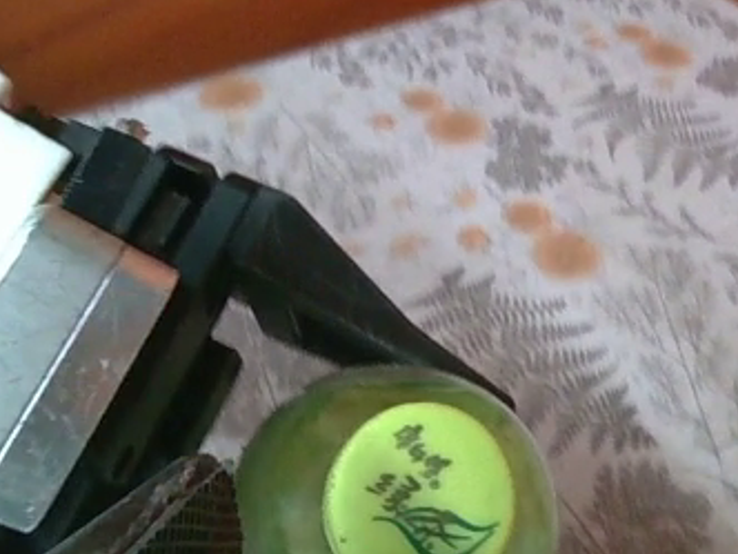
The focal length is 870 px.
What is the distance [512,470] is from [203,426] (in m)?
0.114

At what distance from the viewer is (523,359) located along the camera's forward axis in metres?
0.461

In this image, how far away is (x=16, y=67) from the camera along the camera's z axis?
678 millimetres

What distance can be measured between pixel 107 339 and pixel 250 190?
7.4 centimetres

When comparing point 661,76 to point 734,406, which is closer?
point 734,406

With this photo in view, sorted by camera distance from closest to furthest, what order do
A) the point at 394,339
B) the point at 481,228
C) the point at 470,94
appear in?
1. the point at 394,339
2. the point at 481,228
3. the point at 470,94

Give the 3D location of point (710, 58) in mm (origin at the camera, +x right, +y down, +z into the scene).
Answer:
(273, -174, 655)

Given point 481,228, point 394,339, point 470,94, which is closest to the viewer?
point 394,339

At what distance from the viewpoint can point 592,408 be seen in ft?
1.427

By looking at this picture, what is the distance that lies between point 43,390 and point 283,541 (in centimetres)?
5.2

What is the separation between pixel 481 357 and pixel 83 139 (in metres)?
0.343

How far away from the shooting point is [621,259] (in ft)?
1.664

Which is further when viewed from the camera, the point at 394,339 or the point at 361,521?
the point at 394,339

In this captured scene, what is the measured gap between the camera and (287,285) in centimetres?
19.5

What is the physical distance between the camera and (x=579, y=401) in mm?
438

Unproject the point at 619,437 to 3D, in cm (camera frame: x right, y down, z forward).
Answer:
(12.3, 7.9, 42.2)

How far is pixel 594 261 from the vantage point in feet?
1.664

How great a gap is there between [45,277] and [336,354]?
0.311ft

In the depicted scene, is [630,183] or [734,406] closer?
[734,406]

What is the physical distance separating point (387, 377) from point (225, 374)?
0.237 feet

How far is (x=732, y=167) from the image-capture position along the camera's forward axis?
558 millimetres

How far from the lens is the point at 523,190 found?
1.827ft

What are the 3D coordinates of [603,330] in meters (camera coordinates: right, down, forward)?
(0.129, 0.030, 0.469)
